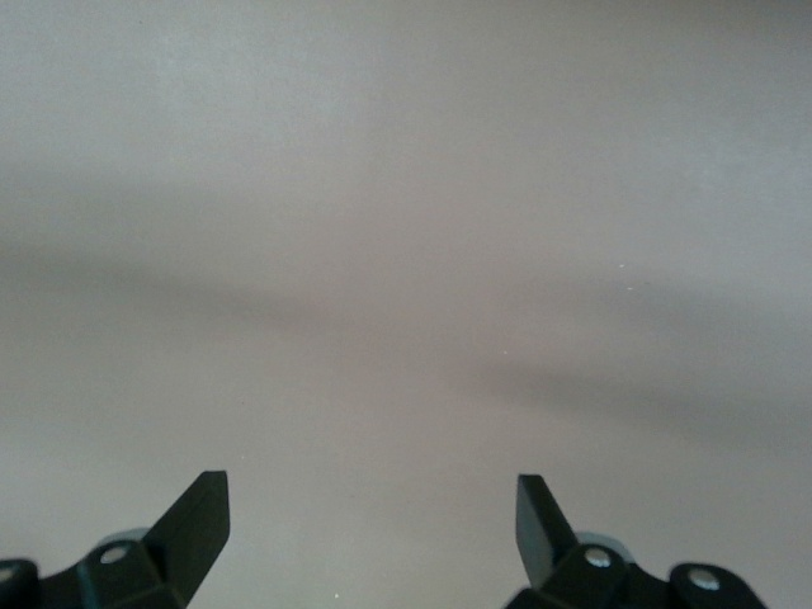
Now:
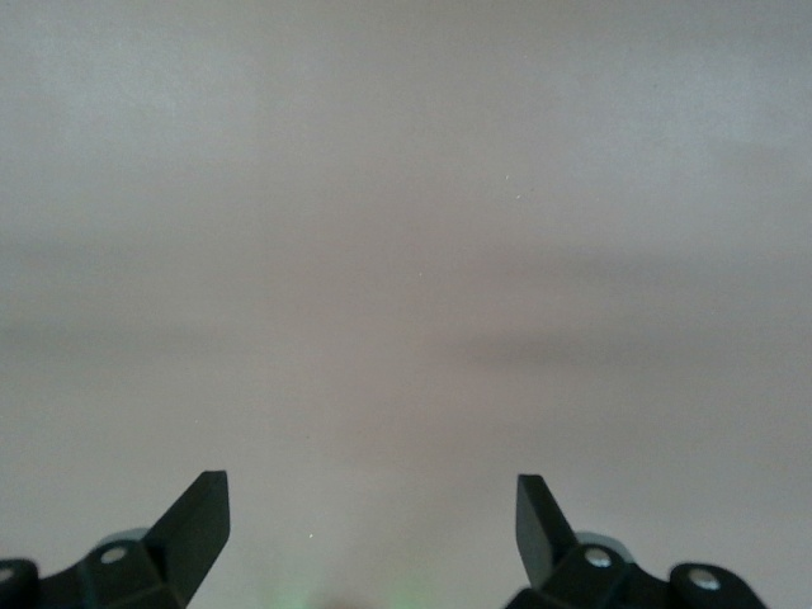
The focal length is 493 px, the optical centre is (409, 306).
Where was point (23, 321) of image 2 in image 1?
[96, 327]
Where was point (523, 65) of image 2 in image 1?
[666, 146]
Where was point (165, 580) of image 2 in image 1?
on the gripper
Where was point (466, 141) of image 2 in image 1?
[585, 219]
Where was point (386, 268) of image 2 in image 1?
[471, 339]
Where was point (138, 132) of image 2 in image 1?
[240, 159]
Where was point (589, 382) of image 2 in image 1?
[674, 501]
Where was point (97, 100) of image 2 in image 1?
[205, 122]
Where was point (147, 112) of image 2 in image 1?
[253, 140]
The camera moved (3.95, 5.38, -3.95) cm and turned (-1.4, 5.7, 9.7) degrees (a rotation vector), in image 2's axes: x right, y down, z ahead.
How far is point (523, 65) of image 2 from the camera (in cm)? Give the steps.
In image 1: (666, 146)
Lens distortion: small
Corrected for the turn = (666, 146) rotated by (1.4, -5.7, -9.7) degrees = (579, 104)
Parallax in x = 579 - 523 = 56 px
Pixels from centre = 579 - 409 = 170 px
Depth = (focal length * move right - pixels from centre * move ahead) / parallax = (493 * 3.95 - 170 * (-3.95)) / 56 = (1947.35 - (-671.5)) / 56 = 2618.85 / 56 = 46.8 cm
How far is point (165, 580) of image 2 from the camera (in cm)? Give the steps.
In image 1: it moves with the camera, so can't triangulate
Depth by eye: about 11.4 cm
